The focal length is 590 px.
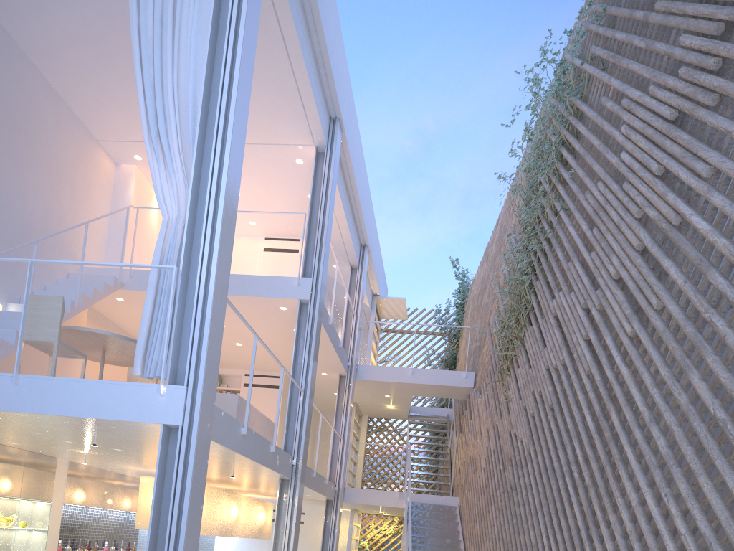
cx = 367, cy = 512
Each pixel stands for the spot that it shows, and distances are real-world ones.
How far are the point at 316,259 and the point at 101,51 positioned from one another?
70.1 inches

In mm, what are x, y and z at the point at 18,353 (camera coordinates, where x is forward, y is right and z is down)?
(2505, -1478, -677)

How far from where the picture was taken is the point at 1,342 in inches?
131

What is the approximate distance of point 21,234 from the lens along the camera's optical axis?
3.91m

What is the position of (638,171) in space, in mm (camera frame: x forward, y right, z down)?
(2261, 1040, -1306)

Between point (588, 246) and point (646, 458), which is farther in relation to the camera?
point (588, 246)

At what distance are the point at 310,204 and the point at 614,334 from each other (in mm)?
2846

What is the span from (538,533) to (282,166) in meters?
3.62

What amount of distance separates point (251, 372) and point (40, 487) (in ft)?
7.17

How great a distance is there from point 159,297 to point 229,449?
78 centimetres

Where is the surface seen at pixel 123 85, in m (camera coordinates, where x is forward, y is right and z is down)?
(3.99, -1.65, -2.89)

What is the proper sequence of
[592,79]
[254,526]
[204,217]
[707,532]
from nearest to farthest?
[707,532]
[204,217]
[592,79]
[254,526]

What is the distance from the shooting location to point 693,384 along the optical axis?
171cm

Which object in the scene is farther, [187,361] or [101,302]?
[101,302]

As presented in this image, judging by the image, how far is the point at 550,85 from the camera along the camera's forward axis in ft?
12.3

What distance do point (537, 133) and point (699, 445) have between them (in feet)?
12.5

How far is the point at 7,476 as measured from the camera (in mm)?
3977

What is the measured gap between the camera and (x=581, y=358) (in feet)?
8.88

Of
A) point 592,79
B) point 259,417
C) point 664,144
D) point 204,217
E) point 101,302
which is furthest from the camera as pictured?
point 101,302

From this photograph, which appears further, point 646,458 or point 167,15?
point 167,15

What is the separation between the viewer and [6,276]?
381cm

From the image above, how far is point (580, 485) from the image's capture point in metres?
2.57

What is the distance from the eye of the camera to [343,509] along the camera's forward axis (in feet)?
24.8
